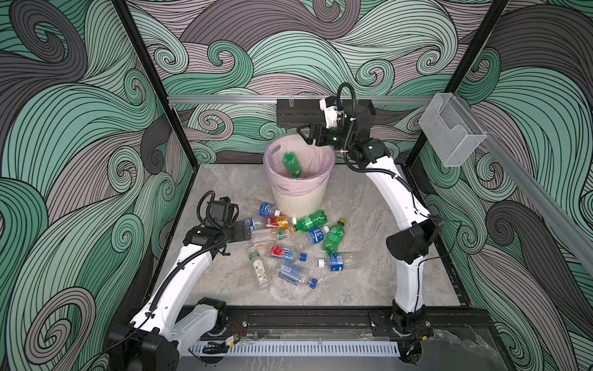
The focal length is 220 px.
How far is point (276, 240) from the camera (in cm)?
92.9
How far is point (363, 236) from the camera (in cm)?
96.1
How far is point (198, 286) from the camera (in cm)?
83.3
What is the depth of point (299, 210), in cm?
93.3
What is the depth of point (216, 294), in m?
0.814
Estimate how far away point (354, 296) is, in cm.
81.3
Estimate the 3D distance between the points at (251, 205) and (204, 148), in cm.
44.9
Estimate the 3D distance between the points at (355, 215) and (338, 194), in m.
0.143
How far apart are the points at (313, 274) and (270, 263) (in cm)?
17.2
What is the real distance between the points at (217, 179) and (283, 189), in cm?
49.4
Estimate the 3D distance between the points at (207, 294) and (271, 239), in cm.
30.1
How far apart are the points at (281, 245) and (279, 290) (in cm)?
17.6
